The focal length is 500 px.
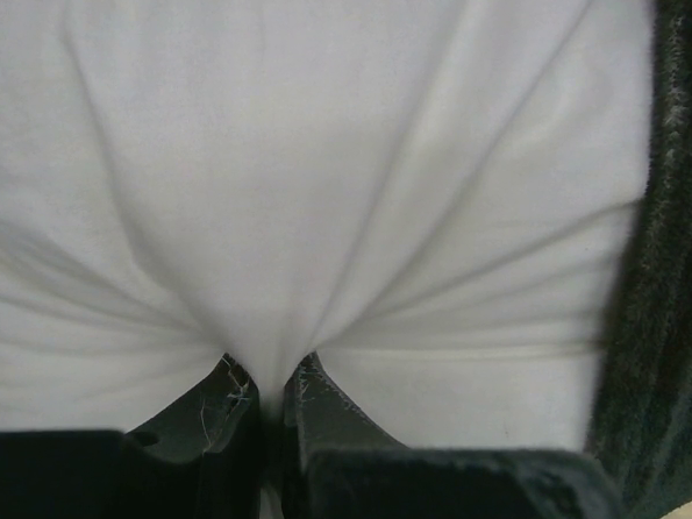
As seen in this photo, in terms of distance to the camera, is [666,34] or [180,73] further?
[666,34]

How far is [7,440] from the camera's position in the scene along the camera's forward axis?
31mm

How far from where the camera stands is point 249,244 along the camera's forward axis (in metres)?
0.125

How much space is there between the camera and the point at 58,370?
5.43 inches

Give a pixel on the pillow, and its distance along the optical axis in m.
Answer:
(269, 150), 0.123 m

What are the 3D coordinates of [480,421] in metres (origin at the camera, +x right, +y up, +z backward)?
(0.040, -0.049, -0.154)

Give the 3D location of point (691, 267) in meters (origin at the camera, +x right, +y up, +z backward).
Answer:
(0.100, -0.002, -0.153)

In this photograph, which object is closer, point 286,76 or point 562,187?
point 286,76

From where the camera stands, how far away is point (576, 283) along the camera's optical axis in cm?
15.2

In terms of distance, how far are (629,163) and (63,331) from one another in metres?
0.166

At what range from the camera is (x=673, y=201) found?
14.9 centimetres

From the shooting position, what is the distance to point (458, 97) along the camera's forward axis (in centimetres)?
13.1

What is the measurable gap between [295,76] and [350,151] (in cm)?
2.3

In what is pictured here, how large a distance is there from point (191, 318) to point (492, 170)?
89 millimetres

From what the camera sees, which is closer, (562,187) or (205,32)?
(205,32)

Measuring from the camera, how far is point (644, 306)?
0.155 meters

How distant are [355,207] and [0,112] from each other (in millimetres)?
97

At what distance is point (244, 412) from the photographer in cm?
8.5
